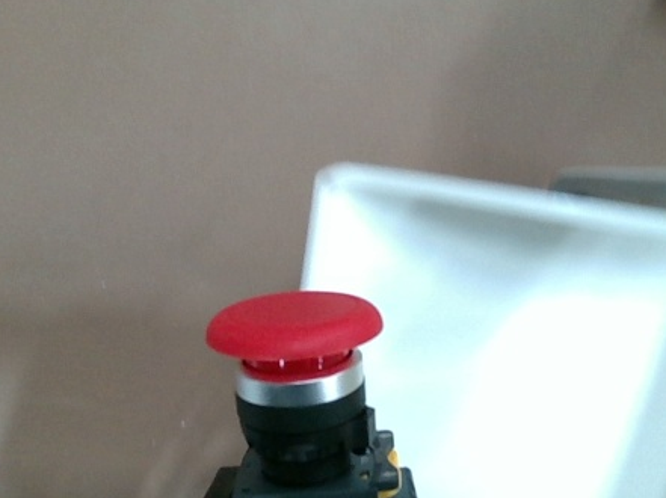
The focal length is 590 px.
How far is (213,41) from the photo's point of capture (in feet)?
1.171

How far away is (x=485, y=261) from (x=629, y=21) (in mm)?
209

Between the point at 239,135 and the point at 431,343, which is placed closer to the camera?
the point at 431,343

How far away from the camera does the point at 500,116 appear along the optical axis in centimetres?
36.2

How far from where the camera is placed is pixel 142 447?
402 mm

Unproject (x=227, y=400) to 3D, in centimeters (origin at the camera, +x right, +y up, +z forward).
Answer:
(-7.2, -10.4, 39.5)

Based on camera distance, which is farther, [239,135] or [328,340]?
[239,135]

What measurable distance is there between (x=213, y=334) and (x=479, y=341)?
152 millimetres

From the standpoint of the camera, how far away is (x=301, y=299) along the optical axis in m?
0.144

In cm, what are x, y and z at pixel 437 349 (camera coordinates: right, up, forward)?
(4.5, -4.4, 25.1)

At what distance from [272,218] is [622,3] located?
24.7 cm

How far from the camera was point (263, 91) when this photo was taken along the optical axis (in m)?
0.362

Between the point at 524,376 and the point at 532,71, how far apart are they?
19.8 centimetres

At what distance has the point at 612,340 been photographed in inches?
9.61

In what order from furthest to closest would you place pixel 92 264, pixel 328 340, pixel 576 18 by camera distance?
pixel 92 264 → pixel 576 18 → pixel 328 340

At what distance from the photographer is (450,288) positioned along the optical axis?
24.7 centimetres

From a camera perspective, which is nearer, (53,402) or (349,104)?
(349,104)

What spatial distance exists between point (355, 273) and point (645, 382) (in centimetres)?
13.6

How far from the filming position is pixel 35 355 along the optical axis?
15.43 inches

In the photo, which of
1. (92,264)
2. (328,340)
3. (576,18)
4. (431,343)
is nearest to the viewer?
(328,340)

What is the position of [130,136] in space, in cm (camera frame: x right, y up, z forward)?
(-12.4, 6.9, 36.7)

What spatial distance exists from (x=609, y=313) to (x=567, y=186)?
0.438ft

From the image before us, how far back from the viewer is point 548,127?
362 millimetres
